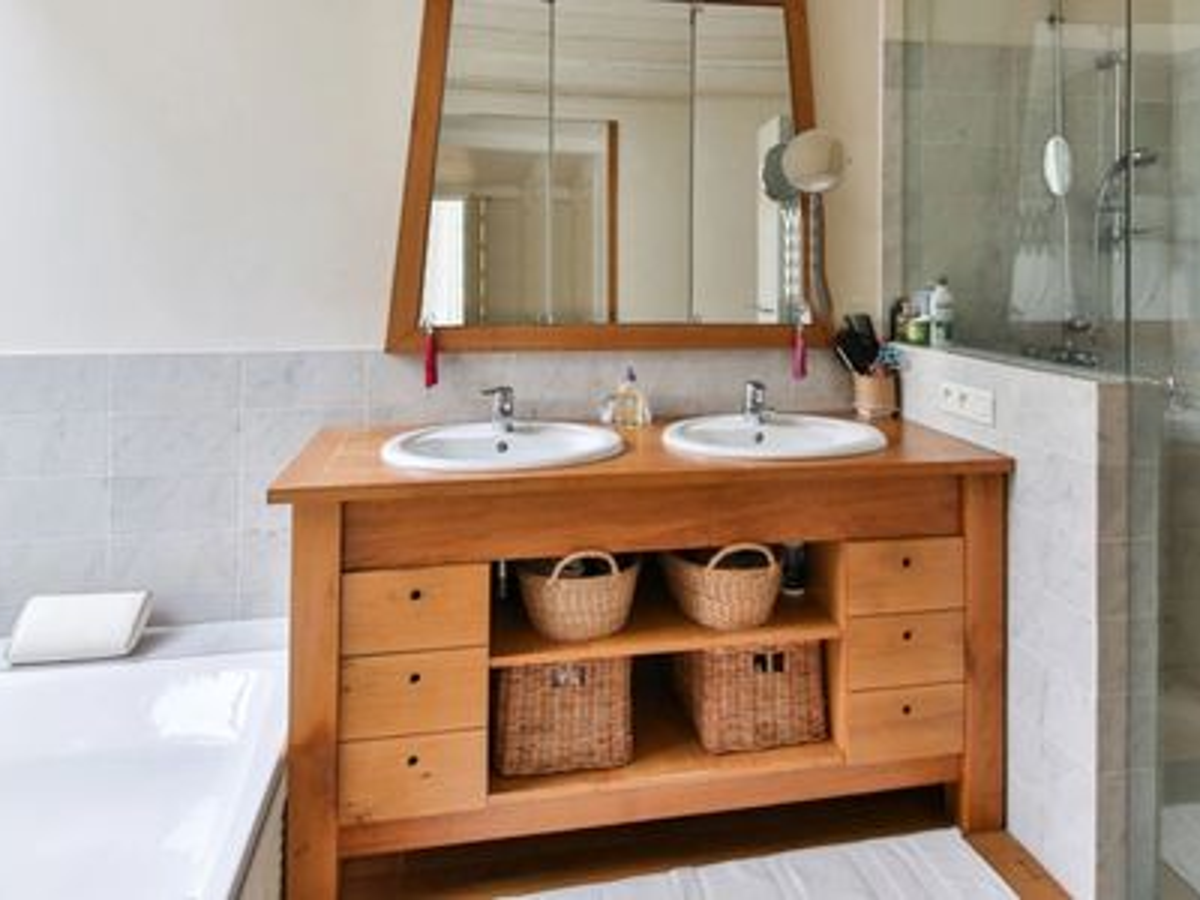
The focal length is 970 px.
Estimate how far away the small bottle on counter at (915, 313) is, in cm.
240.2
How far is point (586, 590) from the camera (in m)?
1.861
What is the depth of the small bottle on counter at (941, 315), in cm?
234.4
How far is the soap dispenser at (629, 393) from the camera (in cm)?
232.6
